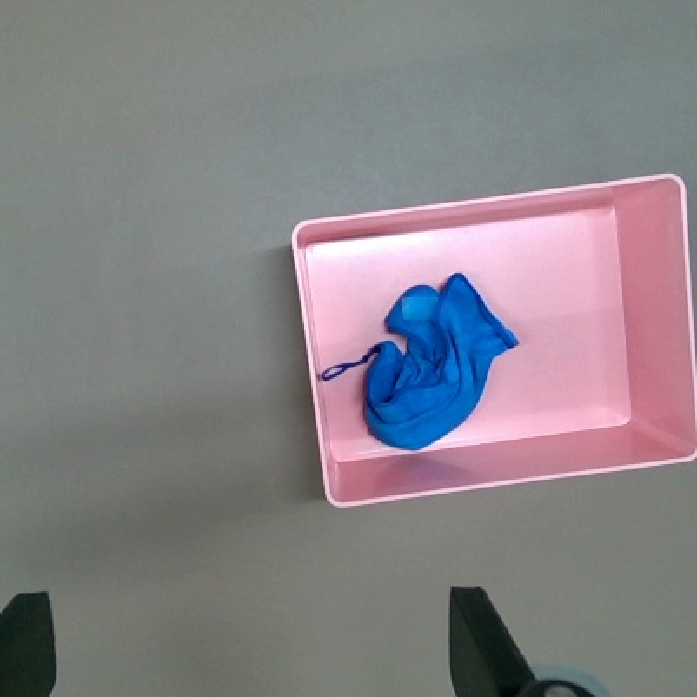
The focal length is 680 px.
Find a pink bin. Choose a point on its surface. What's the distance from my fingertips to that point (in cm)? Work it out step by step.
Where the fingertips would meet: at (251, 602), depth ≈ 16.4 cm
Pink bin: at (574, 334), depth ≈ 64.9 cm
Ahead = object depth - fingertip depth = 64.9 - 16.4 = 48.5 cm
Right of the fingertips ≈ 28.0 cm
Down from the fingertips ≈ -8.2 cm
Straight-line distance = √(ahead² + right² + down²) = √(48.5² + 28.0² + (-8.2)²) = 56.6 cm
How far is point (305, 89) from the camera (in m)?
0.624
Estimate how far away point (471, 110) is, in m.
0.626
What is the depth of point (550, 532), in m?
0.675
